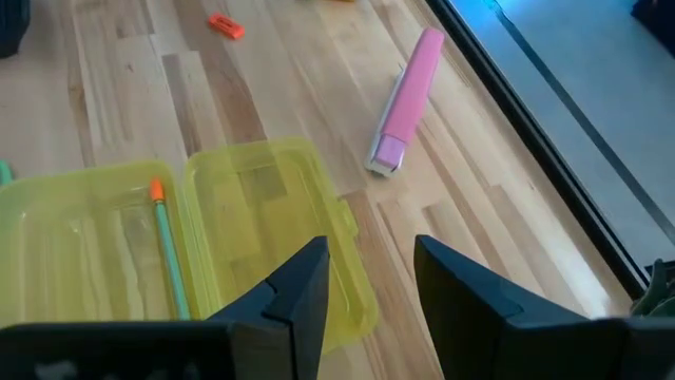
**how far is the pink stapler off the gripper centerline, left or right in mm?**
The off-center distance of the pink stapler from the gripper centerline is 54 mm right.

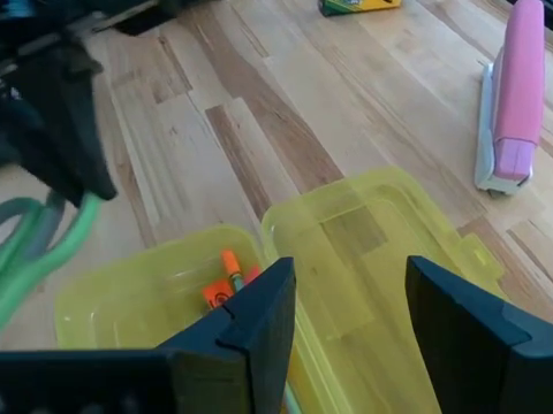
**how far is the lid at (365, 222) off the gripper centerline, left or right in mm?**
The off-center distance of the lid at (365, 222) from the gripper centerline is 28 mm right.

